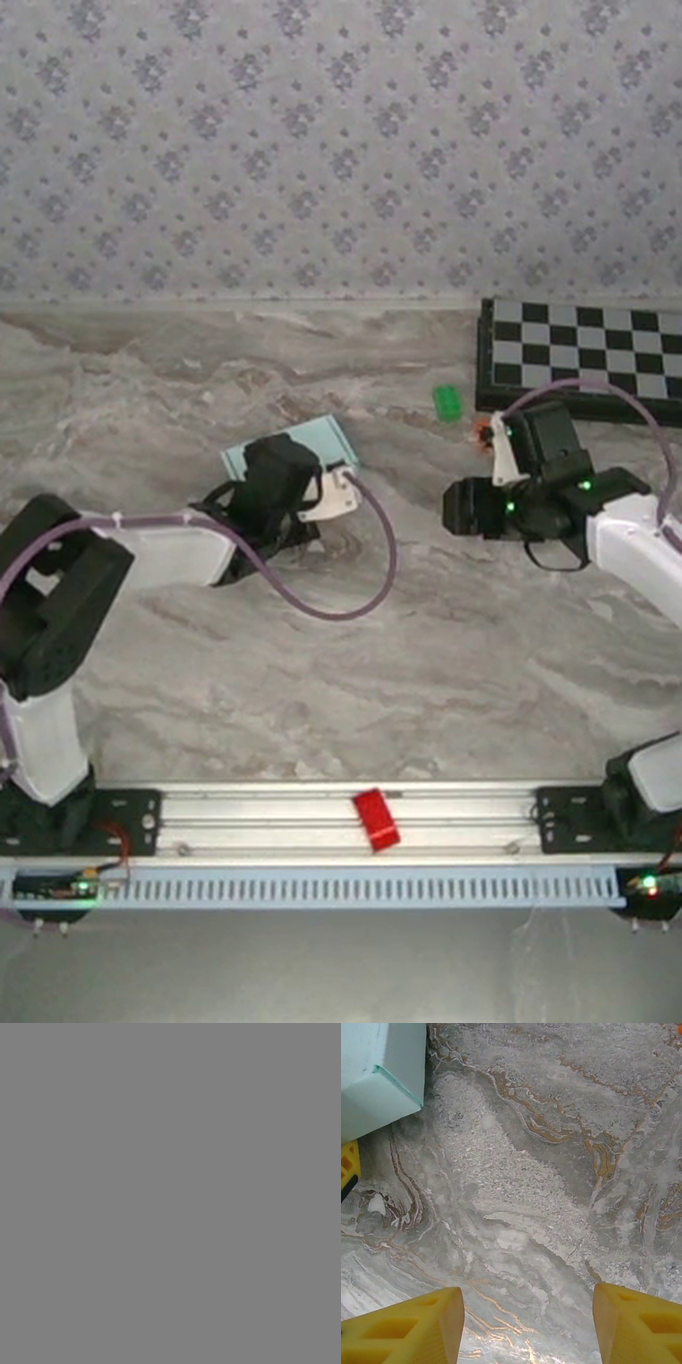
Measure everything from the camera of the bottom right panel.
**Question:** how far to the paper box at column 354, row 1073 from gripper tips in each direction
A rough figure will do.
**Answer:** left: 11 cm, then up: 7 cm, then forward: 13 cm

